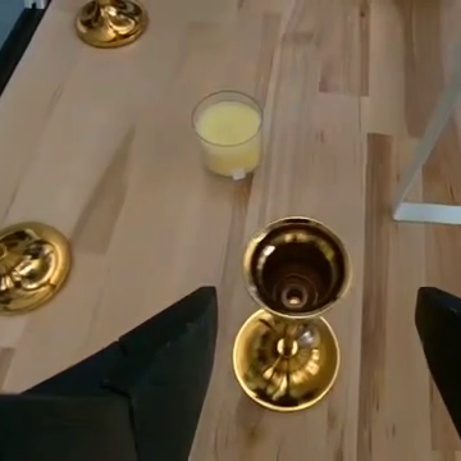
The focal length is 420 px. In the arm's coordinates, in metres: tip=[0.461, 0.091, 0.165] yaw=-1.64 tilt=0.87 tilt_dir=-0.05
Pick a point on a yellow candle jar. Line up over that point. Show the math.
Yellow candle jar: pixel (228, 121)
Spot straight below the gripper: (307, 392)
Error right in the picture ≈ -0.054 m
Error up in the picture ≈ 0.176 m
Picture right, in the arm's axes = (cos(yaw), sin(yaw)) = (cos(-1.64), sin(-1.64)) = (-0.069, -0.998)
Picture up, in the arm's axes = (-sin(yaw), cos(yaw)) = (0.998, -0.069)
Move = error right * picture right + error up * picture up = -0.054 * (-0.069, -0.998) + 0.176 * (0.998, -0.069) = (0.179, 0.042) m
Goal = tip + move = (0.461, 0.091) + (0.179, 0.042) = (0.640, 0.133) m
Length of the move = sqrt(0.179^2 + 0.042^2) = 0.184 m
Lined up before the move (within 0.02 m)? 0.184 >= 0.02, so no
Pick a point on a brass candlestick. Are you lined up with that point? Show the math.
Brass candlestick: pixel (19, 263)
Spot straight below the gripper: (307, 392)
Error right in the picture ≈ -0.191 m
Error up in the picture ≈ 0.076 m
Picture right, in the arm's axes = (cos(yaw), sin(yaw)) = (cos(-1.64), sin(-1.64)) = (-0.069, -0.998)
Picture up, in the arm's axes = (-sin(yaw), cos(yaw)) = (0.998, -0.069)
Move = error right * picture right + error up * picture up = -0.191 * (-0.069, -0.998) + 0.076 * (0.998, -0.069) = (0.089, 0.185) m
Goal = tip + move = (0.461, 0.091) + (0.089, 0.185) = (0.550, 0.276) m
Length of the move = sqrt(0.089^2 + 0.185^2) = 0.205 m
Lined up (within 0.02 m)? 0.205 >= 0.02, so no
